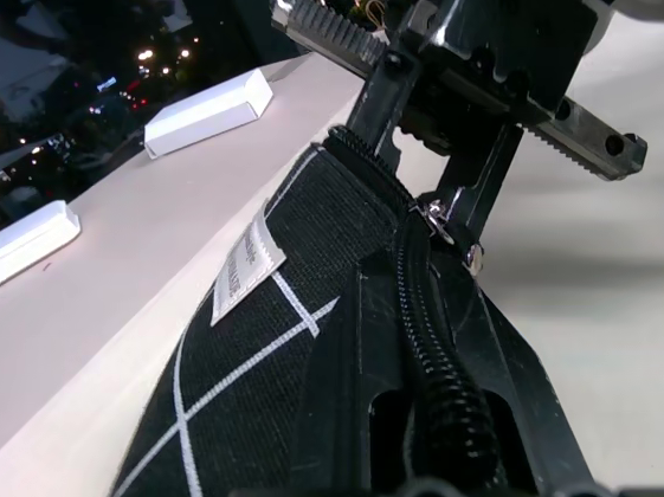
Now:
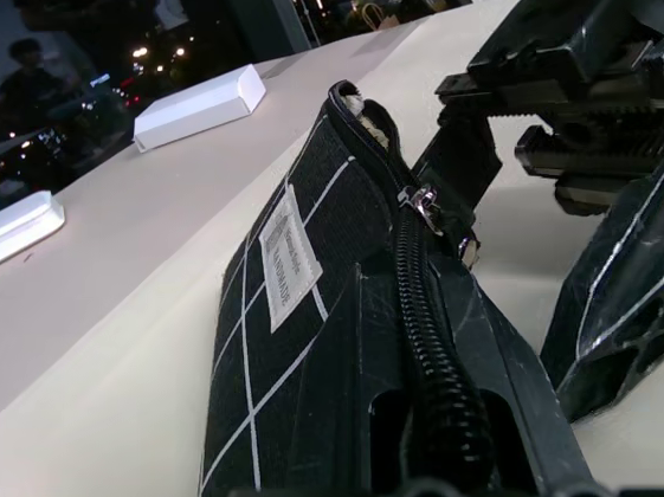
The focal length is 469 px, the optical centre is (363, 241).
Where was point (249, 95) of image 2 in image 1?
[256, 99]
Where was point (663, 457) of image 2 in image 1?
[657, 455]
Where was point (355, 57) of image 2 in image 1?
hidden
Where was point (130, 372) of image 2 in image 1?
[153, 378]
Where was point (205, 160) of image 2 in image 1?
[215, 166]
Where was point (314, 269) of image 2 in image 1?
hidden
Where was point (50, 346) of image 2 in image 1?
[74, 353]
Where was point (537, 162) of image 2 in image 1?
moved
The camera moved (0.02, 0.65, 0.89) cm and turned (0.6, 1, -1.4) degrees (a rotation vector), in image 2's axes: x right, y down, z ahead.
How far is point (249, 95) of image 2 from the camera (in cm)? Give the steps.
Same point in image 1: (256, 99)
Lens distortion: small
Corrected for the turn = (256, 99) rotated by (-0.6, -1, 1.4) degrees = (251, 101)
Disparity in y = 101 - 95 = 6 px, too small to triangulate
Depth: about 59.1 cm
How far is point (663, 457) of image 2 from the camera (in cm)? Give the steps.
Same point in image 1: (657, 455)
Lens distortion: too large to triangulate
Depth: about 11.6 cm
